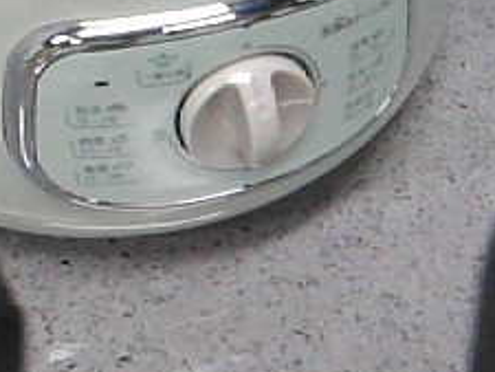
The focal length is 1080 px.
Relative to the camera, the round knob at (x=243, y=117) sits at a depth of 11.2 inches.
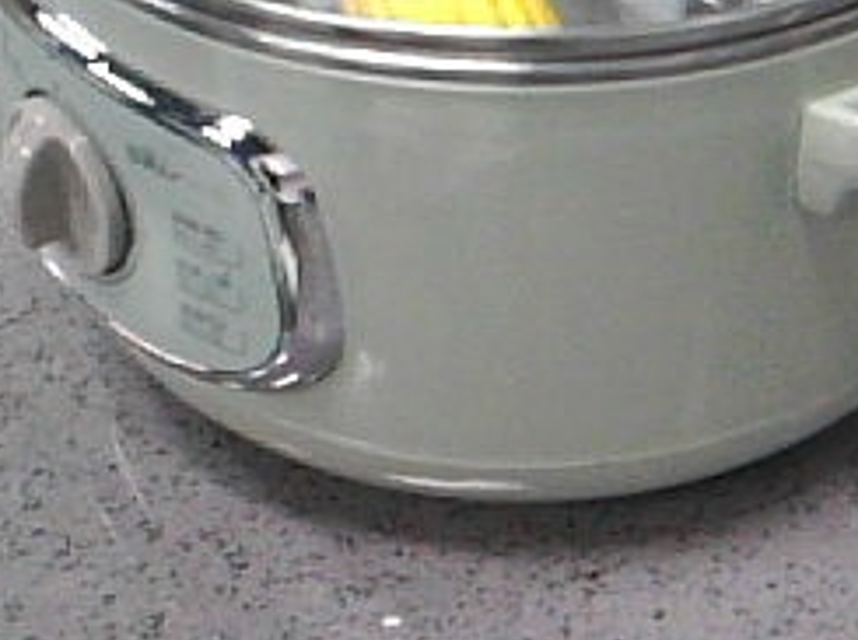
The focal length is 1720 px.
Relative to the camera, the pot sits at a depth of 12.9 inches.
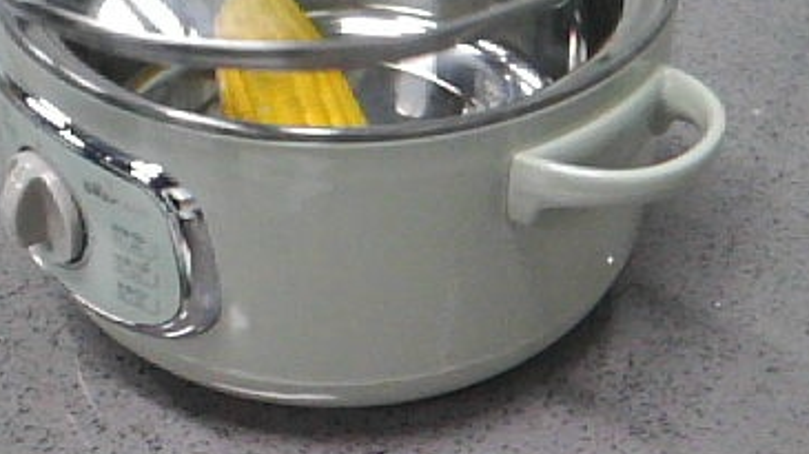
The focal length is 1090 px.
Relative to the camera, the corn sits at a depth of 17.3 inches.
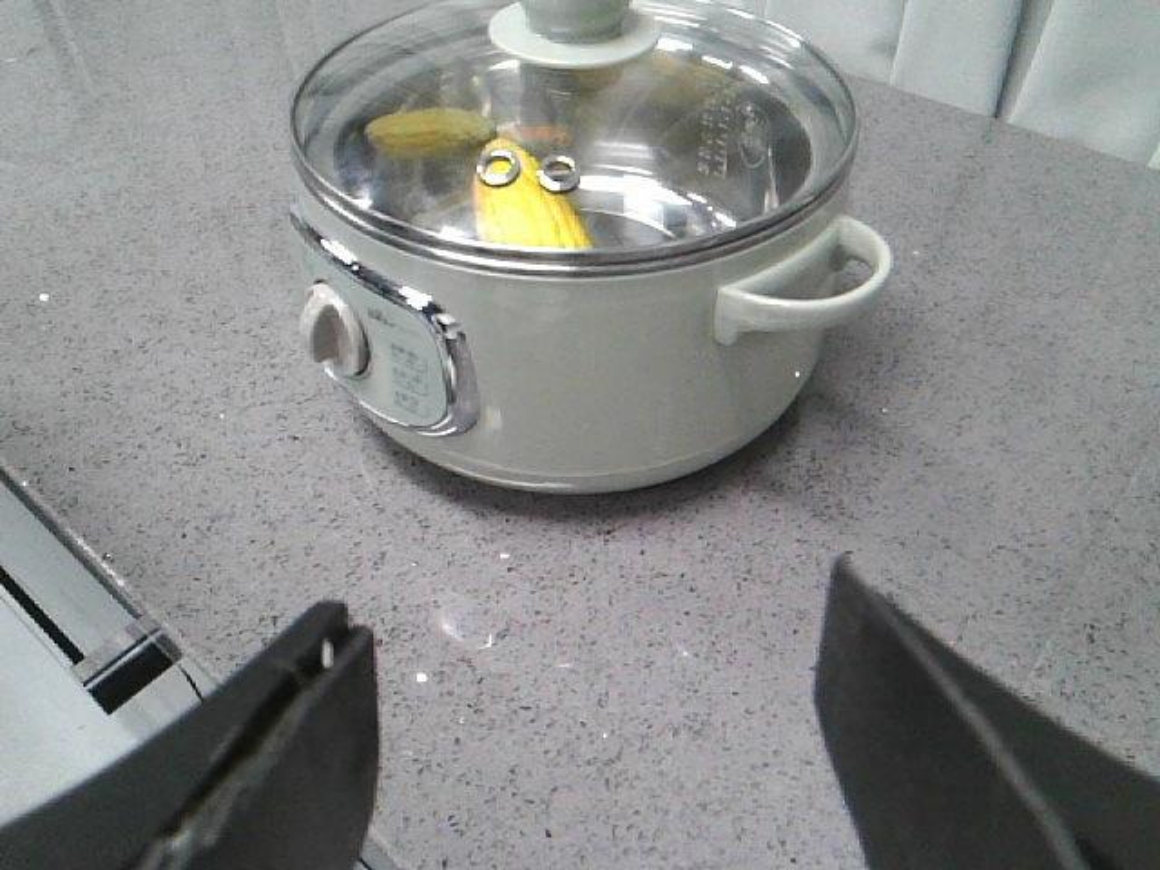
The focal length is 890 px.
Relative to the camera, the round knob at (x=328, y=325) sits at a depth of 13.8 inches.
